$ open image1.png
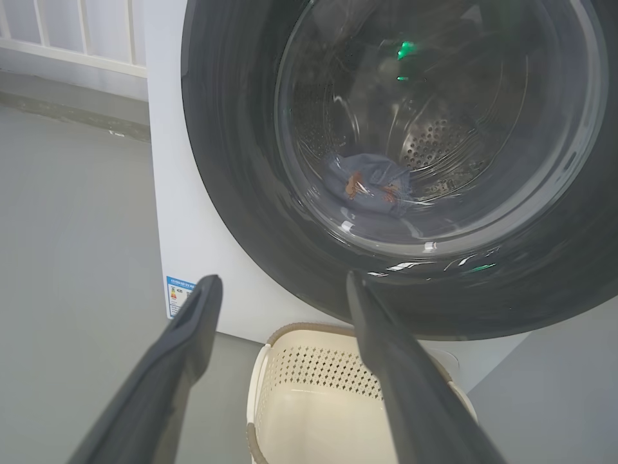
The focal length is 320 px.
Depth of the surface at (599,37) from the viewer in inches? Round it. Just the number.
10
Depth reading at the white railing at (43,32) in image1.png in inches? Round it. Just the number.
38
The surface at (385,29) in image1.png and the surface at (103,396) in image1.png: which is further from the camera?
surface at (103,396) in image1.png
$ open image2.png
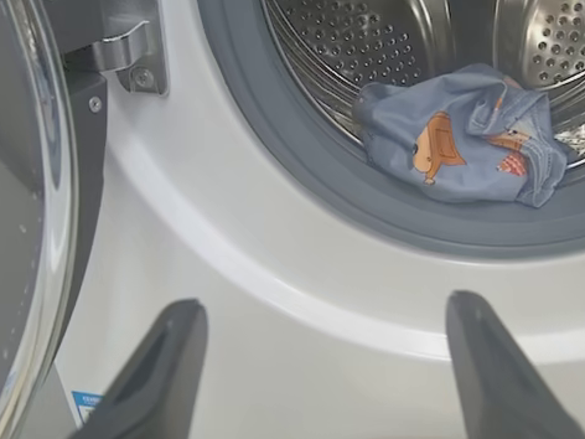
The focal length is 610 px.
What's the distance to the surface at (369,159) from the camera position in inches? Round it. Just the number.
15
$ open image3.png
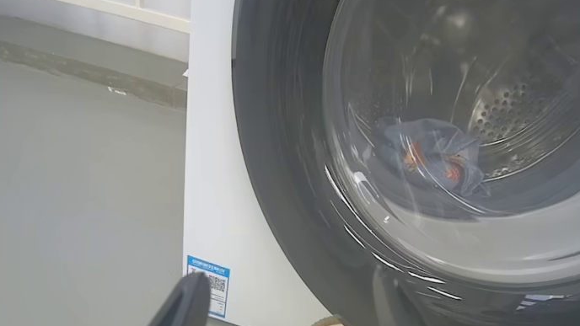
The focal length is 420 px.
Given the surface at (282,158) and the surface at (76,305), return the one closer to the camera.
surface at (282,158)
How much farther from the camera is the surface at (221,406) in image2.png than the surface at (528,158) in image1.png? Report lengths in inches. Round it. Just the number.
5
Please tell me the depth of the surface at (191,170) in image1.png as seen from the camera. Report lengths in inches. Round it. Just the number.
15
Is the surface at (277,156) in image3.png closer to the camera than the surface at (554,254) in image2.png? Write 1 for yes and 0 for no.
0
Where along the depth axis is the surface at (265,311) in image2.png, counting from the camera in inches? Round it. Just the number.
16
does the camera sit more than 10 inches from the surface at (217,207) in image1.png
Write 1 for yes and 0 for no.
1
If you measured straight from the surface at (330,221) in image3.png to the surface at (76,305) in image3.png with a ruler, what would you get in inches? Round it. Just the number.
15
